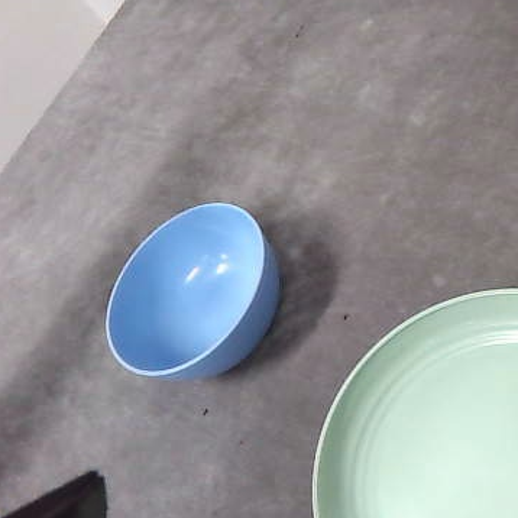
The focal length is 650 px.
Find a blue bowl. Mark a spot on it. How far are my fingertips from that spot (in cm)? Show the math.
Where the fingertips would meet: pixel (349, 490), depth: about 12.3 cm
Blue bowl: pixel (193, 303), depth: about 50.6 cm
Ahead = object depth - fingertip depth = 50.6 - 12.3 = 38.3 cm
Right of the fingertips: about -11.8 cm
Down from the fingertips: about -5.3 cm
Total distance = sqrt(ahead^2 + right^2 + down^2) = sqrt(38.3^2 + (-11.8)^2 + (-5.3)^2) = 40.4 cm
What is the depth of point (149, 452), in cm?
46.9
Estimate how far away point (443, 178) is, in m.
0.454
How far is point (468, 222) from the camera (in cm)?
42.9
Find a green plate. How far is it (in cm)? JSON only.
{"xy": [466, 430], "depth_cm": 36.3}
